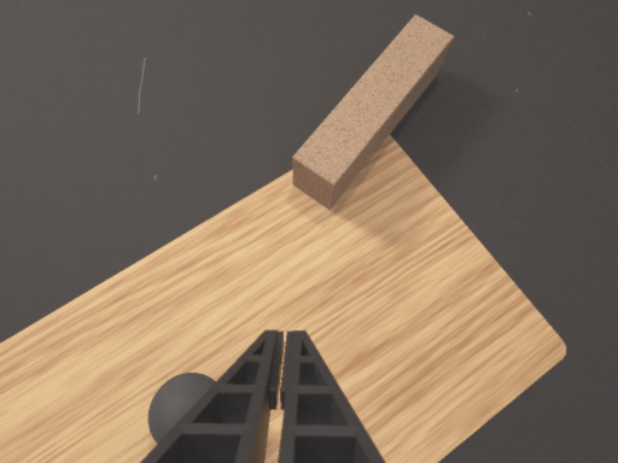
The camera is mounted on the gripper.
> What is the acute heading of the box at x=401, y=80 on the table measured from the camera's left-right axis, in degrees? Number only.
53
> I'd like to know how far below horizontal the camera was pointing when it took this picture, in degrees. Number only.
71
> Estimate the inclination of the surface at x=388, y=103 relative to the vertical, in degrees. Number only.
90
